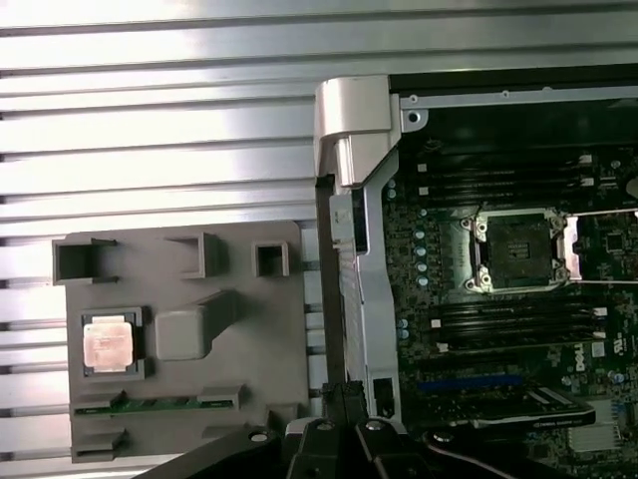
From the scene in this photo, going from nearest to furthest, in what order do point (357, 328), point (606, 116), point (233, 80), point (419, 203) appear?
point (357, 328) < point (606, 116) < point (419, 203) < point (233, 80)

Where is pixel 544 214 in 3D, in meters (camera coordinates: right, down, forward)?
(0.208, -0.027, 0.358)

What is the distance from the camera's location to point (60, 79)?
1.231ft

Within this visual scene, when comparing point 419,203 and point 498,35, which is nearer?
point 419,203

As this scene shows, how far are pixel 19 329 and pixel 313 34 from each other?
39.6 cm

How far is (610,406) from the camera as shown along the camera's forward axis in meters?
0.351

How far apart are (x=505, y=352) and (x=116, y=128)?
1.371 ft

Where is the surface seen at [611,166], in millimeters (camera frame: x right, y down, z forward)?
(274, -72, 363)

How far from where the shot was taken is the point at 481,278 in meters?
0.354

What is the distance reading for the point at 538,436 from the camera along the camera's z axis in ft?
1.163

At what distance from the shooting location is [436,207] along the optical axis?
0.356 m

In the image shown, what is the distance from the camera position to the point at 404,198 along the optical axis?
357 millimetres

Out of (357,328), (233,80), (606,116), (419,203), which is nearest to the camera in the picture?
(357,328)

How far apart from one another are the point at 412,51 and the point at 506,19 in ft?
0.329

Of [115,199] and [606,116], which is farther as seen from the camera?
[115,199]

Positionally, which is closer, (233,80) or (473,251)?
(473,251)

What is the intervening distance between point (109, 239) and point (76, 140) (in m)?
0.102

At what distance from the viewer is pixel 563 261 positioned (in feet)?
1.159

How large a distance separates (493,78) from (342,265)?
0.565 ft

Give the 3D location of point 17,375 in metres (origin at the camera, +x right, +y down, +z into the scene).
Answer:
(-0.280, 0.123, 0.365)

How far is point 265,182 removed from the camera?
1.232ft

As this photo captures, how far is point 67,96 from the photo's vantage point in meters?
0.375

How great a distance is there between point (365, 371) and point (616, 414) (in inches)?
11.62
